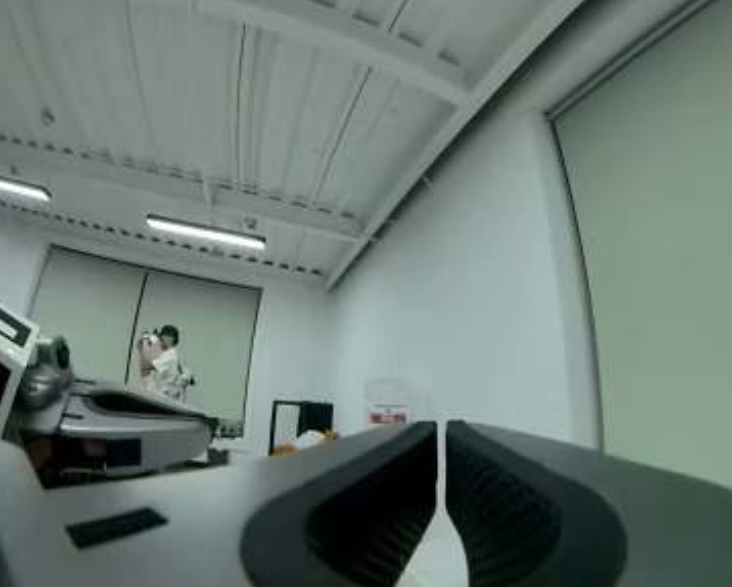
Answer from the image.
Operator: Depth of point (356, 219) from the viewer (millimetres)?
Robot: Roughly 3149 millimetres from the viewpoint.
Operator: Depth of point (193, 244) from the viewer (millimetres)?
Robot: Roughly 4226 millimetres from the viewpoint.
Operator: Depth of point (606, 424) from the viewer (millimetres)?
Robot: Roughly 793 millimetres from the viewpoint.
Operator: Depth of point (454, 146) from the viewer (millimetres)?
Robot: Roughly 1885 millimetres from the viewpoint.
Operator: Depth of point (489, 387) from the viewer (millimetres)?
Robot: Roughly 1209 millimetres from the viewpoint.
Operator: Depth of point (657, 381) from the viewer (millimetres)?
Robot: Roughly 657 millimetres from the viewpoint.
